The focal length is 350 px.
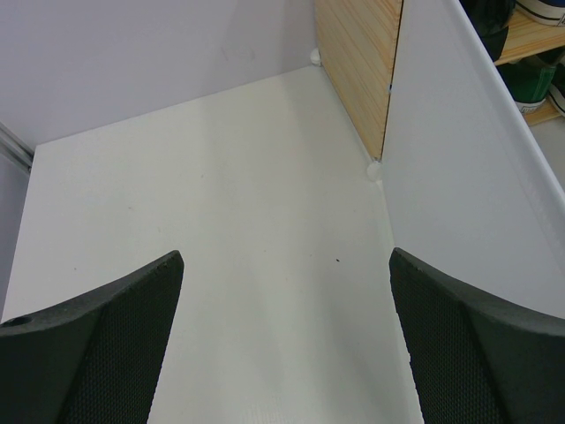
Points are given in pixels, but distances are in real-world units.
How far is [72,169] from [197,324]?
403 millimetres

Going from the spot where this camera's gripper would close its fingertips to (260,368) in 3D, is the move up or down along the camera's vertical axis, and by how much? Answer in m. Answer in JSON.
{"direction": "down", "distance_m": 0.168}

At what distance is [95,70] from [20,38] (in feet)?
0.341

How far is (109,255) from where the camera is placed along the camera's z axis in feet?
1.733

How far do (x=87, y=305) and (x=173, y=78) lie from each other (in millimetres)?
638

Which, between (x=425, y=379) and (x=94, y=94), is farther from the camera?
(x=94, y=94)

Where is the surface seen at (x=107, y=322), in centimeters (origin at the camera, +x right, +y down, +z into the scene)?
(-4.6, 2.8, 8.8)

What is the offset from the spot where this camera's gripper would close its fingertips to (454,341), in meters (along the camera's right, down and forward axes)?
(0.045, 0.015, -0.059)

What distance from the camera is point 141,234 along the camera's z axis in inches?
21.26

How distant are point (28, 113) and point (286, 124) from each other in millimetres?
469

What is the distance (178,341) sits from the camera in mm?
446

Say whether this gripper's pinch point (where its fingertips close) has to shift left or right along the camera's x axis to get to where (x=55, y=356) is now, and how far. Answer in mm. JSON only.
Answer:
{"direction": "left", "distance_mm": 45}

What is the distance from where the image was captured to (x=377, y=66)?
0.413m

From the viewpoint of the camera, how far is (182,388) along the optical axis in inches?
16.36

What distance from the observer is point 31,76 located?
573mm

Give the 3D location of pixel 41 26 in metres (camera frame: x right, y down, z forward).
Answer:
(-0.372, -0.284, 0.519)

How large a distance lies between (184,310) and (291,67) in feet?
1.635

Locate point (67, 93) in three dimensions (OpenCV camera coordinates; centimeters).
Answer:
(-39.2, -21.5, 61.0)

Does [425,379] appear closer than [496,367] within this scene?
No

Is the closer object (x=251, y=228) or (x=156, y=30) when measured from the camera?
(x=251, y=228)

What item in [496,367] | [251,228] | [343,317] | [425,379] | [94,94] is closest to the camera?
[496,367]

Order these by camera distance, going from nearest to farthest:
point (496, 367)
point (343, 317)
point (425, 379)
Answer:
1. point (496, 367)
2. point (425, 379)
3. point (343, 317)

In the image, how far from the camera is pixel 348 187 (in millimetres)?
533

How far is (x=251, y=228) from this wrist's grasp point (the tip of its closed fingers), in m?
0.373

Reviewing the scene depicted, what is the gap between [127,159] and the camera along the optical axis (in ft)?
2.064

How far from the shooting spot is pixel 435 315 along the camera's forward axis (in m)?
0.102

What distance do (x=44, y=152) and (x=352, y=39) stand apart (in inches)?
23.95
